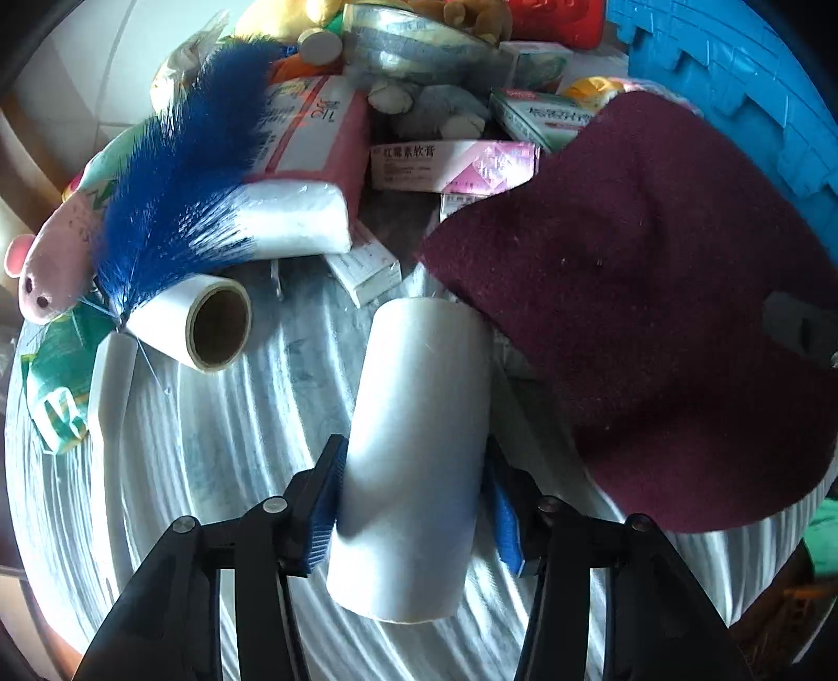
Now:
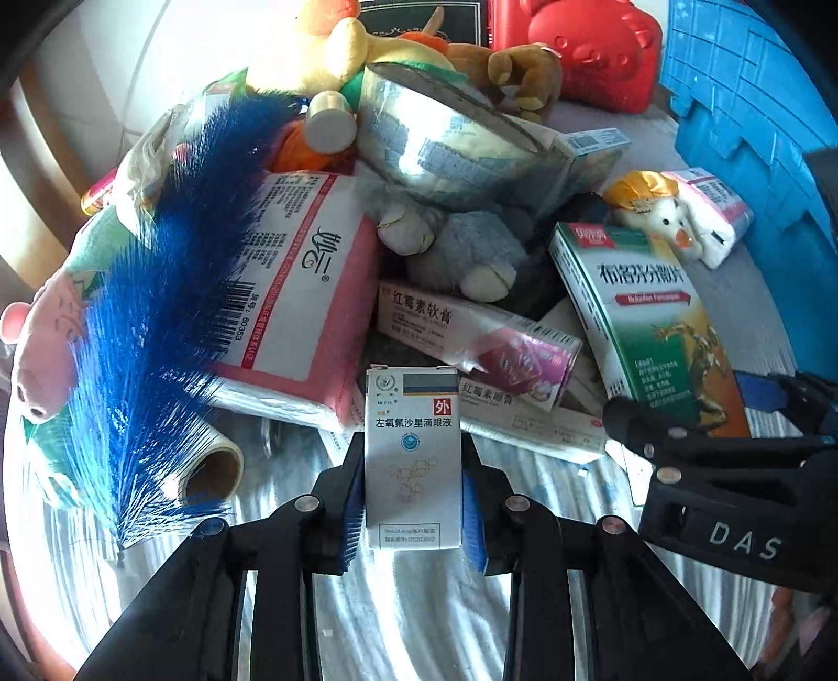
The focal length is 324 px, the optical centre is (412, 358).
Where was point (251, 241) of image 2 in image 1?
[265, 114]
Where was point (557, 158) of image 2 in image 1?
[505, 57]
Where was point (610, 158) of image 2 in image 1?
[555, 63]
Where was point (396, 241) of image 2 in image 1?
[383, 103]
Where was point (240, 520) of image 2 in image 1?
[247, 375]
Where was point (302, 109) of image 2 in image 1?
[288, 51]
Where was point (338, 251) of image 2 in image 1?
[339, 108]
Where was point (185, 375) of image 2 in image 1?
[211, 187]
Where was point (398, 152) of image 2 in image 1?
[379, 50]
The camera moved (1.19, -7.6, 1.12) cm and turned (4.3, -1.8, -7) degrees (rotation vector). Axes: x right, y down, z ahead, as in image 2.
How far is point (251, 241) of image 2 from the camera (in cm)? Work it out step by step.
Same point in image 1: (265, 114)
Lens distortion: too large to triangulate
Estimated depth ~ 12.1 cm
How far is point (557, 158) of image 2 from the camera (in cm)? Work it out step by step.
Same point in image 1: (505, 57)
Lens distortion: too large to triangulate
Estimated depth ~ 14.6 cm
